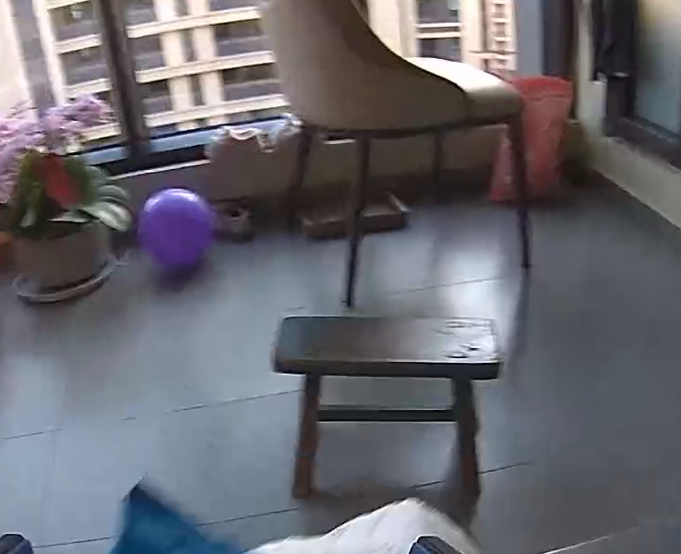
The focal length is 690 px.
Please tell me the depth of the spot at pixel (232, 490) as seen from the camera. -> 1.067 metres.
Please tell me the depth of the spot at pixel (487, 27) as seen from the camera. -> 2.232 metres.
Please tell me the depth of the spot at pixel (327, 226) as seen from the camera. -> 1.833 metres.
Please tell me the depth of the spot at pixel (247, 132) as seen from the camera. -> 1.867 metres.
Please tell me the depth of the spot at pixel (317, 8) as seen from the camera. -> 1.302 metres.
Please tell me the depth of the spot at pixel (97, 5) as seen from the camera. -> 1.733 metres.
